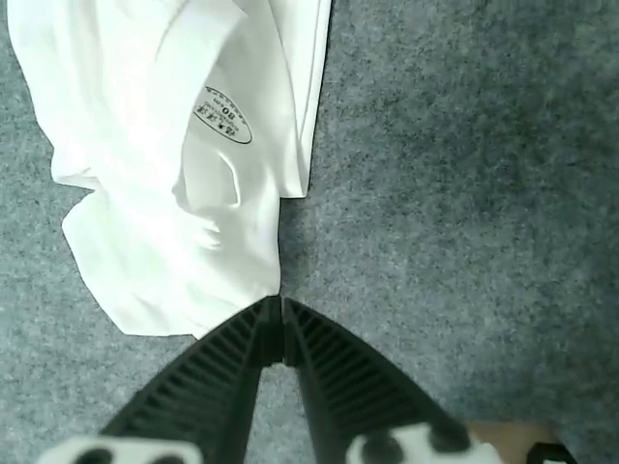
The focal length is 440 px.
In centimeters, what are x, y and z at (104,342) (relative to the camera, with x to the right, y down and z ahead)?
(-11.2, 6.1, 24.1)

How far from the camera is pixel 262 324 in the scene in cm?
11.7

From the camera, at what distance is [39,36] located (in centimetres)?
15.5

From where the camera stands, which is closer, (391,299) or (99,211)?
(99,211)

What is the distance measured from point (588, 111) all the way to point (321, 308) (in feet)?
0.486

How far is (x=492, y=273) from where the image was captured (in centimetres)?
20.2

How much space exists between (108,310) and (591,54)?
235 mm

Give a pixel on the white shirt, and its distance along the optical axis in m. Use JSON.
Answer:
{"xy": [185, 145], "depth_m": 0.158}

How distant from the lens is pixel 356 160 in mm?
206

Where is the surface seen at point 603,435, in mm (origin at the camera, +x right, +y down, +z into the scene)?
(139, 96, 205)

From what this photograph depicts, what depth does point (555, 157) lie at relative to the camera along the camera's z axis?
19.3 cm

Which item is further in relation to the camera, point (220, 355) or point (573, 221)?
point (573, 221)

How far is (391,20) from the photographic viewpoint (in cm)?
19.6

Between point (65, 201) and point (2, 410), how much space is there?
13.5 centimetres

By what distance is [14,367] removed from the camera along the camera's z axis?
0.827 ft

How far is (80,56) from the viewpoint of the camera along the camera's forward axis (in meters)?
0.151

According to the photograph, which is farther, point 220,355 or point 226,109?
point 226,109

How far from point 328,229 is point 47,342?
0.172 m
